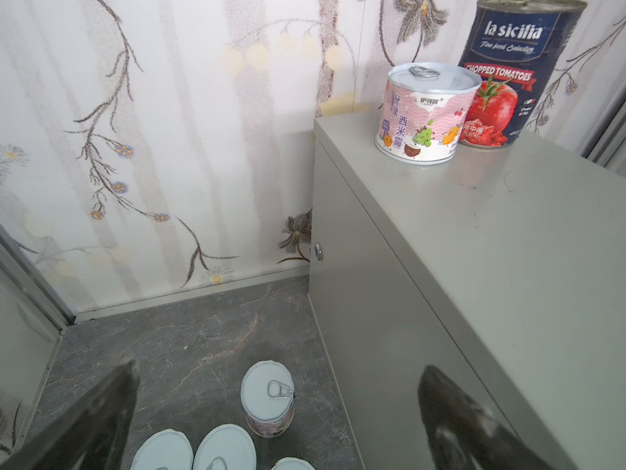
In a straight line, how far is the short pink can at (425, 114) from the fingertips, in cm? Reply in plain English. Distance from the fingertips to the short pink can at (425, 114): 22.4 cm.
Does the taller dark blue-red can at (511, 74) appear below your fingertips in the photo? No.
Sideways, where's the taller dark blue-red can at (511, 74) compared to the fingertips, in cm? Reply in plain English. The horizontal offset in the image from the tool tip to the taller dark blue-red can at (511, 74) is 20.0 cm to the right.
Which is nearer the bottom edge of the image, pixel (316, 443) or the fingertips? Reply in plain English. Pixel (316, 443) is closer to the bottom edge than the fingertips.
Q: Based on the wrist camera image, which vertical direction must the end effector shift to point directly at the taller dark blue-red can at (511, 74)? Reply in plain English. In image space, the end effector points at the taller dark blue-red can at (511, 74) after moving up.
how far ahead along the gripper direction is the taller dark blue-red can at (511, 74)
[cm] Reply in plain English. The gripper's remaining advance to be level with the taller dark blue-red can at (511, 74) is 19.8 cm.
